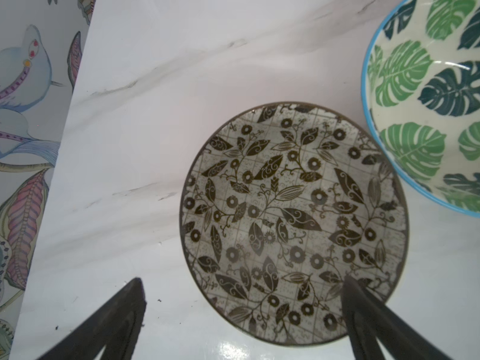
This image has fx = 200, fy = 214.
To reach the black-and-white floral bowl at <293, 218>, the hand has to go right.
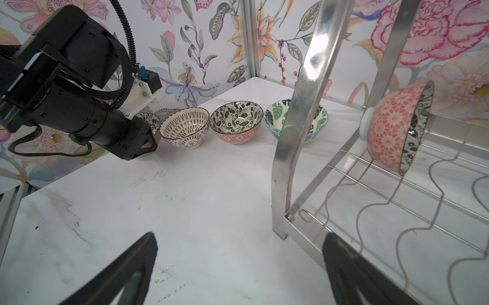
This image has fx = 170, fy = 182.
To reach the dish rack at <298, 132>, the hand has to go right.
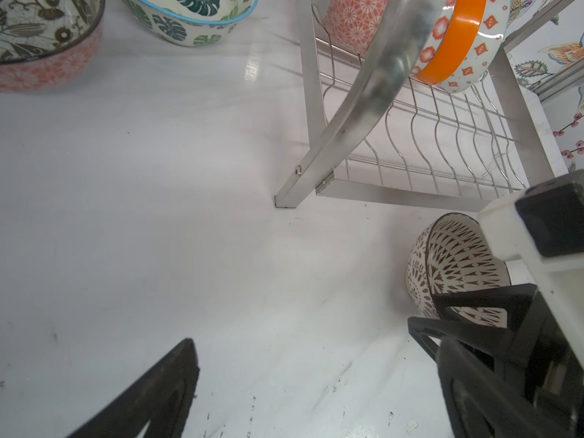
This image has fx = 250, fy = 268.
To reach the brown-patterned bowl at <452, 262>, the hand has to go right.
